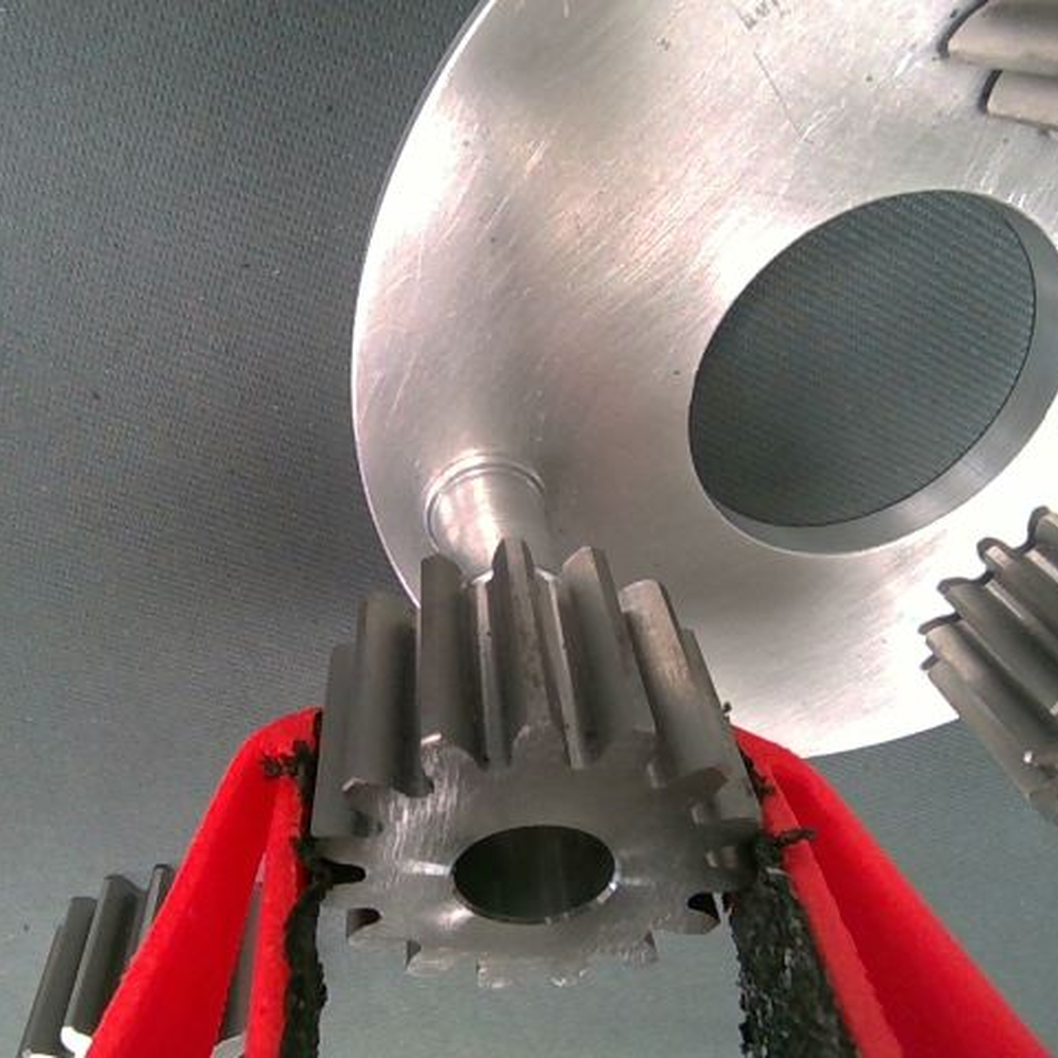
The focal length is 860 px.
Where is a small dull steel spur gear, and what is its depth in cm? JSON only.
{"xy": [536, 792], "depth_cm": 7.3}
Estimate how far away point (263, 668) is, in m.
0.14
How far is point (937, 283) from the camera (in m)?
0.12
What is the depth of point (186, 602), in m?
0.13
